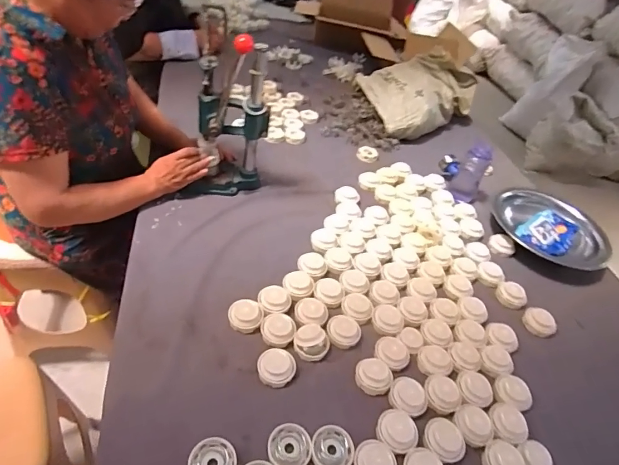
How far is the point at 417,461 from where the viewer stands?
55.7cm

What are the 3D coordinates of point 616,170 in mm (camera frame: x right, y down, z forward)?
(1660, -333, 2166)

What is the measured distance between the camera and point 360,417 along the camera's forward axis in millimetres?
606

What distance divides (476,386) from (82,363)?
108.7 centimetres

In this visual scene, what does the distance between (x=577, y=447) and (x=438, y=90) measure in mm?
1002

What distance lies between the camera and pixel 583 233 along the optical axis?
967 millimetres

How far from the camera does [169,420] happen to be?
58.5 centimetres

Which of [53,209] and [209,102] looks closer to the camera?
[53,209]

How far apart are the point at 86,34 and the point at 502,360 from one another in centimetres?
95.8

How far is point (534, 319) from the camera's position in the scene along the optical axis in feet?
2.594

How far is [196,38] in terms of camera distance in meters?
1.347

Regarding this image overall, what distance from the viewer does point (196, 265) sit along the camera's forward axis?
0.770m

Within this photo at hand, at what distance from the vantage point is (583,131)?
2.138 meters

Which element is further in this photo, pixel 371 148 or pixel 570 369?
pixel 371 148

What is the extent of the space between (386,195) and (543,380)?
51.2cm

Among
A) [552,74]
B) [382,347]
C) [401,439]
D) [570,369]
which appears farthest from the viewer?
[552,74]

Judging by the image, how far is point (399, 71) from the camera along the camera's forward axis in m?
1.355

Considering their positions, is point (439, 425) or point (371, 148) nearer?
point (439, 425)

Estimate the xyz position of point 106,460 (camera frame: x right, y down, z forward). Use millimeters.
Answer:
(-274, 308, 541)

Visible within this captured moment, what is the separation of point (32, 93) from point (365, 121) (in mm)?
849

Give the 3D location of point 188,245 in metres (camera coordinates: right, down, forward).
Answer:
(-0.242, 0.026, 0.805)

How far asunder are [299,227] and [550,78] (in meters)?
2.298

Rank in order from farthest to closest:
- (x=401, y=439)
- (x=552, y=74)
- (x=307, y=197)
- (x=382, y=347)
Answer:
(x=552, y=74) → (x=307, y=197) → (x=382, y=347) → (x=401, y=439)
